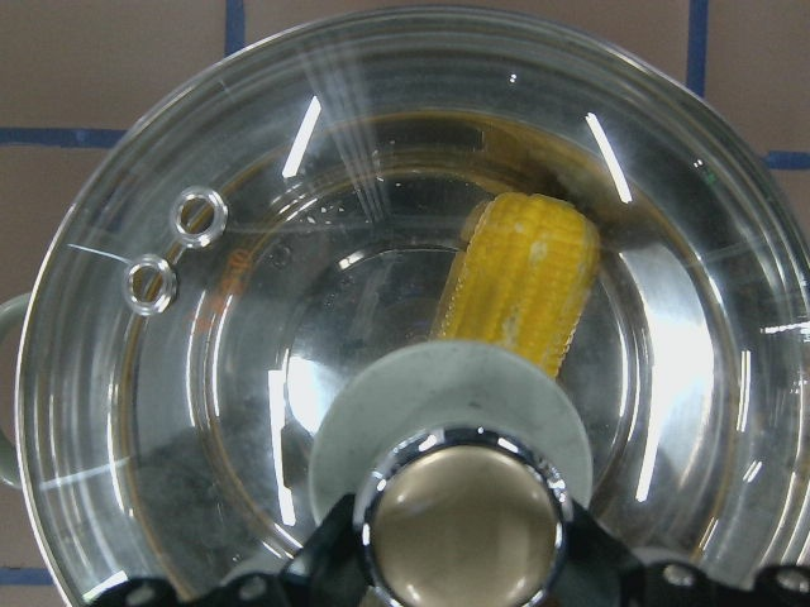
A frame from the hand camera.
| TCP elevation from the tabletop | 15.6 cm. |
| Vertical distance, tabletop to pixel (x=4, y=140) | 0.0 cm. |
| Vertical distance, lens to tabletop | 31.2 cm. |
